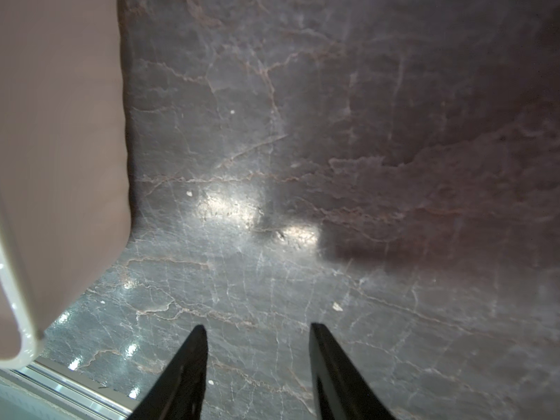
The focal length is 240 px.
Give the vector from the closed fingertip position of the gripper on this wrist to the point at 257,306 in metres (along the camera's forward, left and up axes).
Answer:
(0.045, 0.006, -0.004)

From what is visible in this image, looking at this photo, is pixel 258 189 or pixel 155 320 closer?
pixel 258 189

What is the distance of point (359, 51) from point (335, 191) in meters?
0.048

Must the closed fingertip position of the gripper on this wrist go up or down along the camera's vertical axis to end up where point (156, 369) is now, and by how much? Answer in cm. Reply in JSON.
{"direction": "down", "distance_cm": 7.6}

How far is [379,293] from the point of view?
12.1 cm

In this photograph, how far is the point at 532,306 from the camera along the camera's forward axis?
0.362 feet

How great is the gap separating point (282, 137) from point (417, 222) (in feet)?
0.215

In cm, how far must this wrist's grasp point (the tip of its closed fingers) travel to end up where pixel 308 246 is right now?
4.6

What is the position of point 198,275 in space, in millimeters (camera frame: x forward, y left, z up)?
(139, 50, -37)

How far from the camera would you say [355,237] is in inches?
4.39

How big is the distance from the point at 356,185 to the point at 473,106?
0.143 ft

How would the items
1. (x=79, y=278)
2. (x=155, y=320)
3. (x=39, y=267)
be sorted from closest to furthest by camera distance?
(x=39, y=267)
(x=79, y=278)
(x=155, y=320)

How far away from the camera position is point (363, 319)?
0.129 m

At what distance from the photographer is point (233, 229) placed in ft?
0.399

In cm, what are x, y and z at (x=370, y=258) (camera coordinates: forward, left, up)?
(11.5, -4.1, -2.1)

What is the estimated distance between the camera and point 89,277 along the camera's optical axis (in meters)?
0.098

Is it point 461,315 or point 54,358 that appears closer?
point 461,315

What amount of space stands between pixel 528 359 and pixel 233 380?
0.547 feet

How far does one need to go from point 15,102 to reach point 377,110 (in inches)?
4.33

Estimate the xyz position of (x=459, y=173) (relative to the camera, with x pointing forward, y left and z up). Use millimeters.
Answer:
(94, -66, 13)

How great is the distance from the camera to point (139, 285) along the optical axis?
0.502 ft

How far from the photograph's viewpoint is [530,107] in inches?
3.28

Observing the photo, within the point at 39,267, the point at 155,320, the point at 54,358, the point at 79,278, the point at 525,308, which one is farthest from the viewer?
the point at 54,358

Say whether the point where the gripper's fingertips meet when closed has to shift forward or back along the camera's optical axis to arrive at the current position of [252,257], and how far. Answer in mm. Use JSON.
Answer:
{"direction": "forward", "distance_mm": 31}

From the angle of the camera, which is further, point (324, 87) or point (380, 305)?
point (380, 305)

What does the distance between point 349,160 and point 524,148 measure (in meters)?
0.056

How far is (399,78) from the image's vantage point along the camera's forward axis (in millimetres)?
85
